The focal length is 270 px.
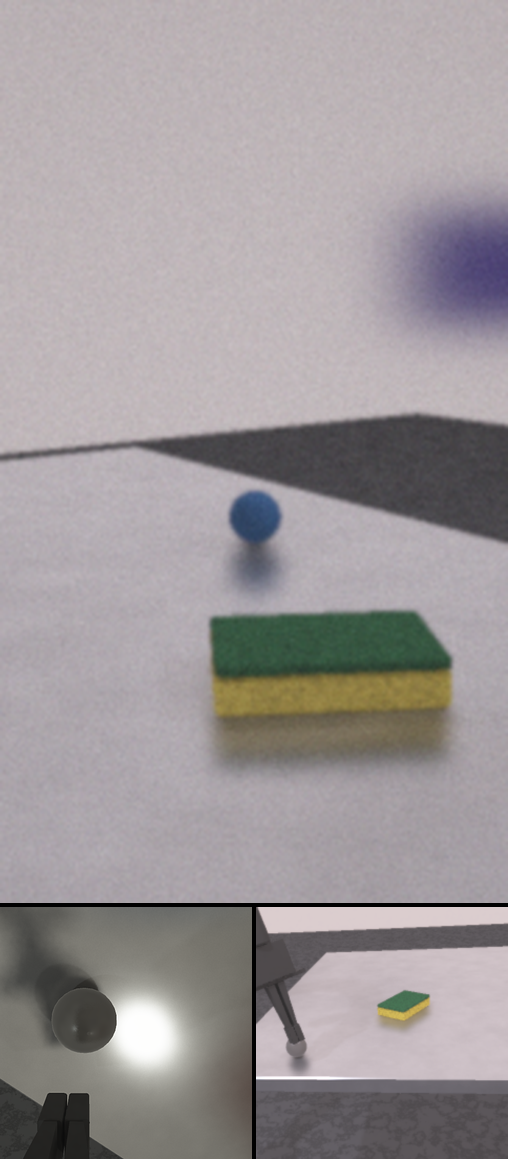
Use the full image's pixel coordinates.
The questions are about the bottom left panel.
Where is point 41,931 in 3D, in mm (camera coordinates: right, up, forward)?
(-49, 59, 149)

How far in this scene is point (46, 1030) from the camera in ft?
0.57

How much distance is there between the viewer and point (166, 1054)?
0.676 ft

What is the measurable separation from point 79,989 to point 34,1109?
849 mm

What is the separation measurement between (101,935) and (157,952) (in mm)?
37

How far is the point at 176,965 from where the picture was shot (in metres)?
0.18

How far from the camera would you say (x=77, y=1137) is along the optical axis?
0.331ft

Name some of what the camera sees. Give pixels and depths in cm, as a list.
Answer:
- ball (84, 1020): 13.8 cm

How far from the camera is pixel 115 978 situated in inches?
6.79

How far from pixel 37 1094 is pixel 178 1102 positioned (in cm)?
11.5

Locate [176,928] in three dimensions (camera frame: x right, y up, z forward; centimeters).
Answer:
(3.0, 6.4, 17.1)

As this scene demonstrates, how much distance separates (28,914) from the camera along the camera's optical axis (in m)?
0.14

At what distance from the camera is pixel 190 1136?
0.25 metres

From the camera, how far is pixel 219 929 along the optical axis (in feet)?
0.59
